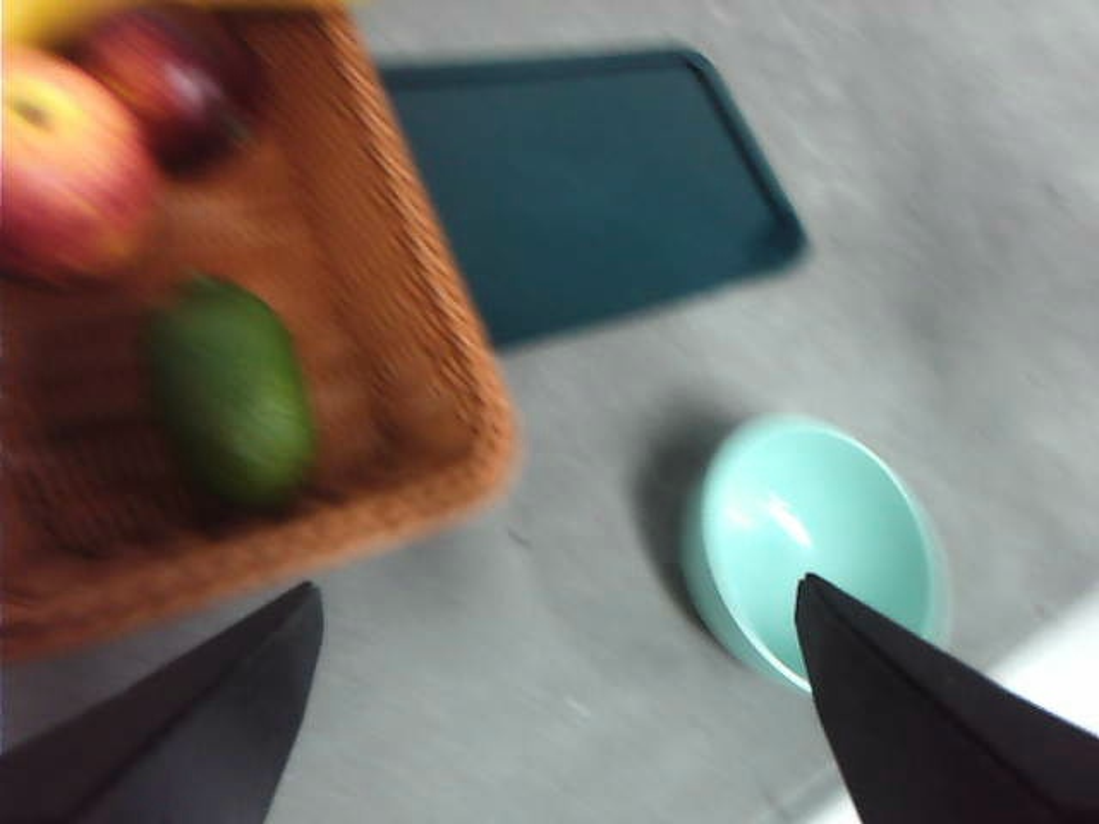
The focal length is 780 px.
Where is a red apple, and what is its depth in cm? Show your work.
Pixel: (60, 170)
Opposite edges: (80, 69), (80, 275)
Span in pixels = 275 − 69 = 206 px
True span ≈ 7.3 cm
Distance from the camera = focal length × true span ÷ span in pixels = 780 × 7.3 ÷ 206 = 27.6 cm
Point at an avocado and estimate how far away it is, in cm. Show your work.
Pixel: (234, 392)
Opposite edges: (196, 280), (266, 506)
Span in pixels = √((266 − 196)² + (506 − 280)²) = 237 px
True span ≈ 8.7 cm
Distance from the camera = focal length × true span ÷ span in pixels = 780 × 8.7 ÷ 237 = 28.6 cm
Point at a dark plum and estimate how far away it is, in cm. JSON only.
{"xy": [170, 88], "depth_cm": 29.7}
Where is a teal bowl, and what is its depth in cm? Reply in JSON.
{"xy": [816, 541], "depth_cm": 40.4}
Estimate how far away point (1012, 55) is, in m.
0.68
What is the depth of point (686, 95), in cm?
50.2
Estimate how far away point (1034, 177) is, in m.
0.62
